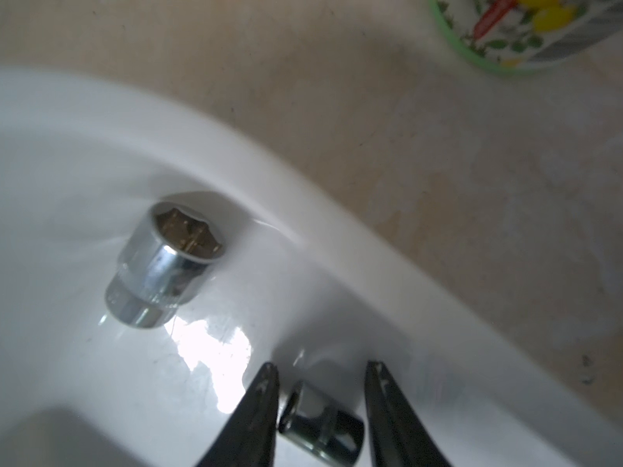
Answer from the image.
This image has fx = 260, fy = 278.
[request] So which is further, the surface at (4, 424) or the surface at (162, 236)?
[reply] the surface at (4, 424)
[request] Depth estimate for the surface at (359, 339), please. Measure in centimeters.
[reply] about 8.9 centimetres
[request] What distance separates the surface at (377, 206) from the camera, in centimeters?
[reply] about 8.6 centimetres
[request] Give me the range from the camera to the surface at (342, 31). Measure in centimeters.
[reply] about 8.0 centimetres
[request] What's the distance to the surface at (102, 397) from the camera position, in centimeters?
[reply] about 9.6 centimetres
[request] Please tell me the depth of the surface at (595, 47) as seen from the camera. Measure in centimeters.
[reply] about 7.9 centimetres
